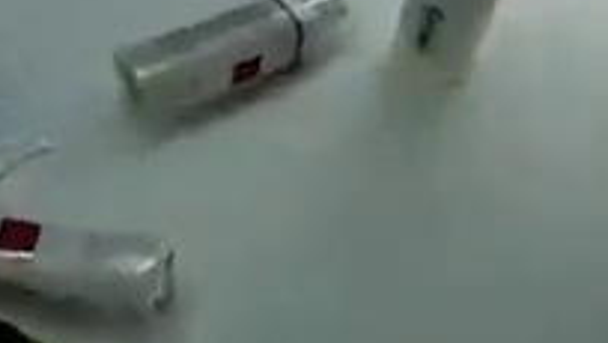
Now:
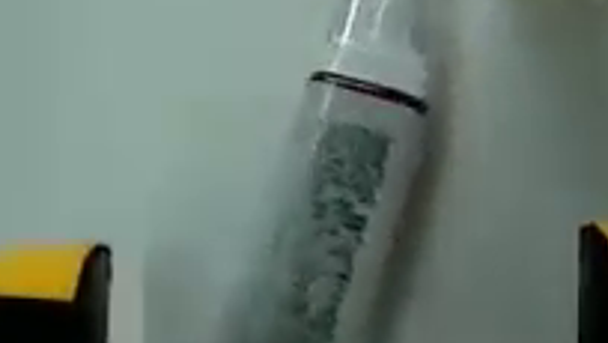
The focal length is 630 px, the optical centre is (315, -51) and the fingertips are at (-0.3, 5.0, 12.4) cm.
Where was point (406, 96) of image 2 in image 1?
[299, 25]
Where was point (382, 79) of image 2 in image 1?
[296, 12]
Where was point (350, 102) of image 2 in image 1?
[278, 14]
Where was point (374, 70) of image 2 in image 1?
[295, 8]
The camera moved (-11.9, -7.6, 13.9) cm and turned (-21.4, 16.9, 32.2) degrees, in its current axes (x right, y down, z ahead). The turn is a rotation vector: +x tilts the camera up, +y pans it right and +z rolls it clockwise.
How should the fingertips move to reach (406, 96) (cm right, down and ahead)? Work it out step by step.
Match in image 1: (299, 25)
Lens distortion: small
With the camera's turn undone = (299, 25) rotated by (21.4, -16.9, -32.2) degrees = (90, -154)
Shift in x = 90 - 406 = -316 px
Pixels from centre = 90 - 315 = -225 px
Depth = (focal length * move right - pixels from centre * move ahead) / shift = (630 * (-11.9) - (-225) * 13.9) / (-316) = (-7497 - (-3127.5)) / (-316) = -4369.5 / (-316) = 13.8 cm
Right of the camera = (x - centre x) * depth / focal length = (406 - 315) * 13.8 / 630 = 2.0 cm
Down from the camera = (y - centre y) * depth / focal length = (96 - (-51)) * 13.8 / 630 = 3.2 cm
Offset = (right, down, depth) - fingertips = (2.0, 3.2, 13.8) - (-0.3, 5.0, 12.4) = (2.3, -1.8, 1.4) cm
Is that point where the fingertips would close? maybe
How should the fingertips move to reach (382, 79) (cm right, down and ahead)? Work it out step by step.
Match in image 1: (296, 12)
Lens distortion: small
With the camera's turn undone = (296, 12) rotated by (21.4, -16.9, -32.2) degrees = (79, -164)
Shift in x = 79 - 382 = -303 px
Pixels from centre = 79 - 315 = -236 px
Depth = (focal length * move right - pixels from centre * move ahead) / shift = (630 * (-11.9) - (-236) * 13.9) / (-303) = (-7497 - (-3280.4)) / (-303) = -4216.6 / (-303) = 13.9 cm
Right of the camera = (x - centre x) * depth / focal length = (382 - 315) * 13.9 / 630 = 1.5 cm
Down from the camera = (y - centre y) * depth / focal length = (79 - (-51)) * 13.9 / 630 = 2.9 cm
Offset = (right, down, depth) - fingertips = (1.5, 2.9, 13.9) - (-0.3, 5.0, 12.4) = (1.8, -2.1, 1.5) cm
Is that point where the fingertips would close? no
